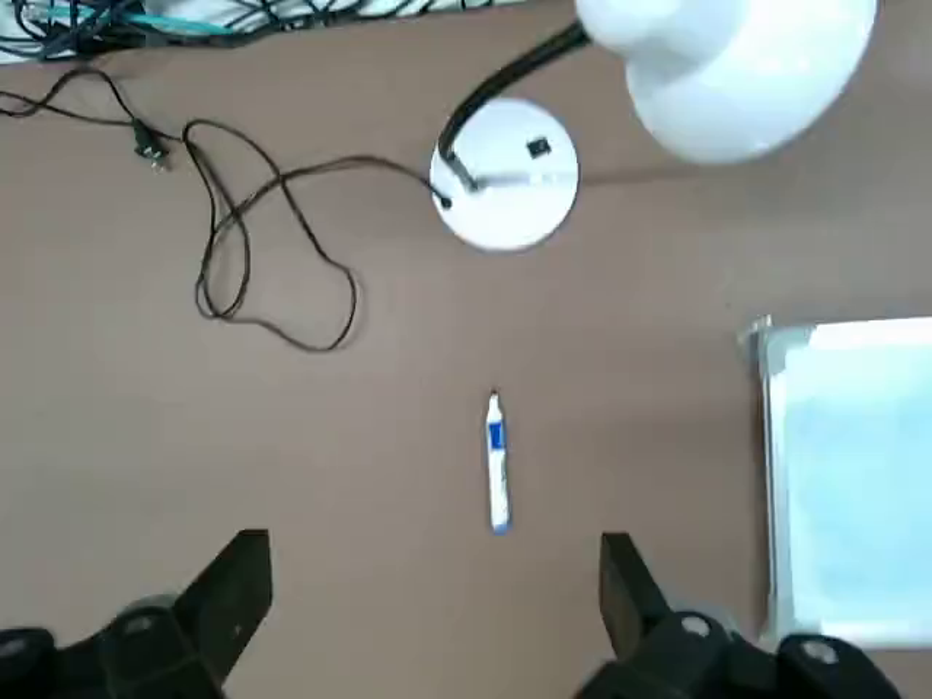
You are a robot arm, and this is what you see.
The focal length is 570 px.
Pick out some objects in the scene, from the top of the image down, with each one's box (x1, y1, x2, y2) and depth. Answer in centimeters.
1. white desk lamp: [431, 0, 877, 250]; 26.1 cm
2. white marker pen: [485, 390, 511, 534]; 53.9 cm

